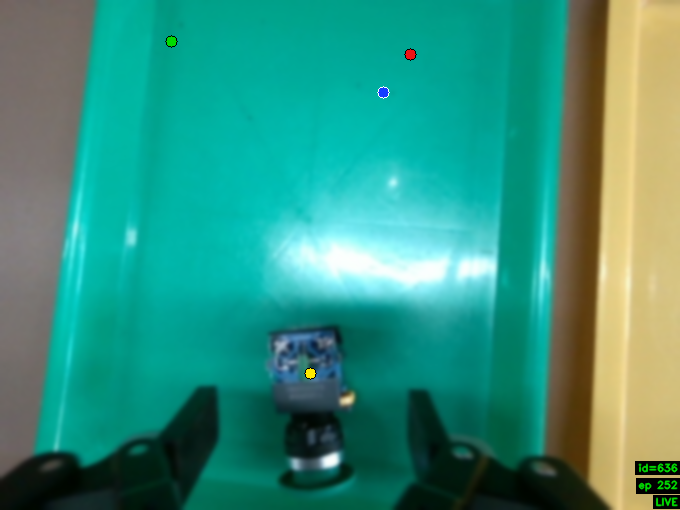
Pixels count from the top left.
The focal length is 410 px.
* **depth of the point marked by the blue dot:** 9 in
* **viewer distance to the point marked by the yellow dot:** 8 in
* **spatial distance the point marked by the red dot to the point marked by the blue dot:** 1 in
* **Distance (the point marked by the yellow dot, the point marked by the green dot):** 8 in
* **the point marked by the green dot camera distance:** 10 in
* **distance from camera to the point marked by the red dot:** 9 in
